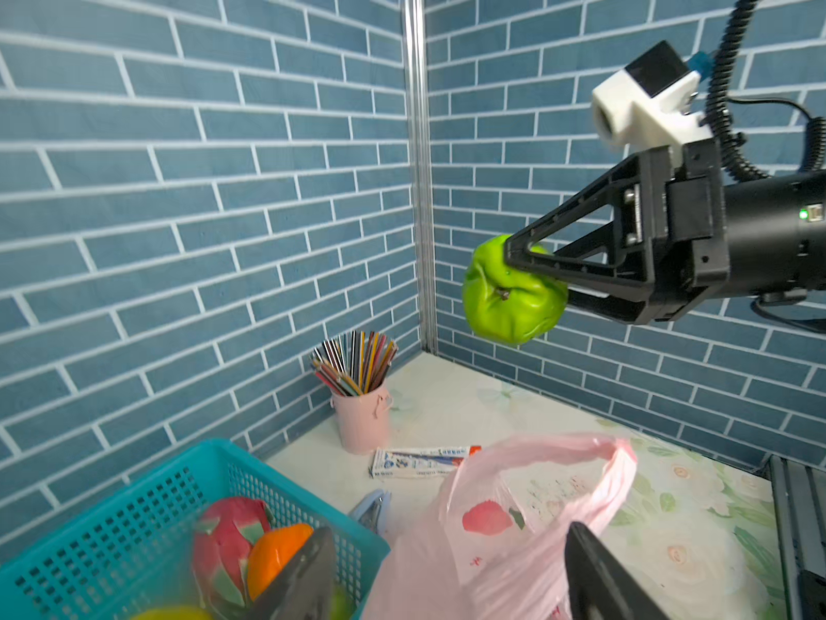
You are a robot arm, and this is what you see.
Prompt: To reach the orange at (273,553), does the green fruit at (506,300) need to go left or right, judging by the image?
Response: left

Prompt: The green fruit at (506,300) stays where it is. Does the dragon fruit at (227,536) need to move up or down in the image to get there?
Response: up

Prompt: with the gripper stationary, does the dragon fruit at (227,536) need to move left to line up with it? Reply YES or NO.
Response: NO

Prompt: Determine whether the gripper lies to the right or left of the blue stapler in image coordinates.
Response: right

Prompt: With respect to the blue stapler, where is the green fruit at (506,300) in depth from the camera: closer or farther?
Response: closer

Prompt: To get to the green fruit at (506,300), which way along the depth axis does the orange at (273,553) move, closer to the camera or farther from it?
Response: closer

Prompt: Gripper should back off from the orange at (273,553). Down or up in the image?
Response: up

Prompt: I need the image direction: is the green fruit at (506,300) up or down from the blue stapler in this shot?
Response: up

